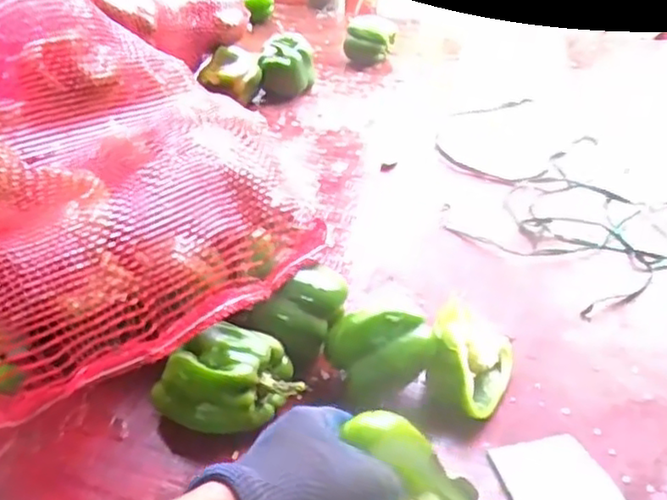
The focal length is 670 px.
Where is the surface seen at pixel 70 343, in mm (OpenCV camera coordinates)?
(-180, 64, 451)

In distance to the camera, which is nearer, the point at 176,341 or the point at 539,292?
the point at 176,341

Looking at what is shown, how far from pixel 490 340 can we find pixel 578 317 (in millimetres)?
120

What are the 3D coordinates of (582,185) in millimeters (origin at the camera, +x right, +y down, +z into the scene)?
(292, -76, 806)

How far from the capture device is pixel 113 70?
60.8 centimetres

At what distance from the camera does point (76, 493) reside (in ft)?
1.648

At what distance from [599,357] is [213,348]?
341mm

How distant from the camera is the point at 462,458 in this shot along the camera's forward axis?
53.5 centimetres

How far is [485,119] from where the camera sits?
36.39 inches

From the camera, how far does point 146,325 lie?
486mm

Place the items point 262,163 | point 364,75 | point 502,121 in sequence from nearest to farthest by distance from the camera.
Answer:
point 262,163, point 502,121, point 364,75

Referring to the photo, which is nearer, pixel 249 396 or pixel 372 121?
pixel 249 396

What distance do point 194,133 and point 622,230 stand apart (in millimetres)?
467

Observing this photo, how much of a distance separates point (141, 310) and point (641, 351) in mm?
436

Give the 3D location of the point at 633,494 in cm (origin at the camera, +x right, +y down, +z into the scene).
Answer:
(22.1, 18.0, 50.7)

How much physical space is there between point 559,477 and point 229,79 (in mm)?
672

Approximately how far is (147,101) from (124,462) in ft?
1.117

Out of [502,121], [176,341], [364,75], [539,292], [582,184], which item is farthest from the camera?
[364,75]

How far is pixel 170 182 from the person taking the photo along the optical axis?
1.780ft

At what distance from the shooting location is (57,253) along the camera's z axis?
456 millimetres

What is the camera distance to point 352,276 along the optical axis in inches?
27.60

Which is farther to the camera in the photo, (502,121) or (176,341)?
(502,121)

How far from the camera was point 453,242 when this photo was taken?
29.06 inches
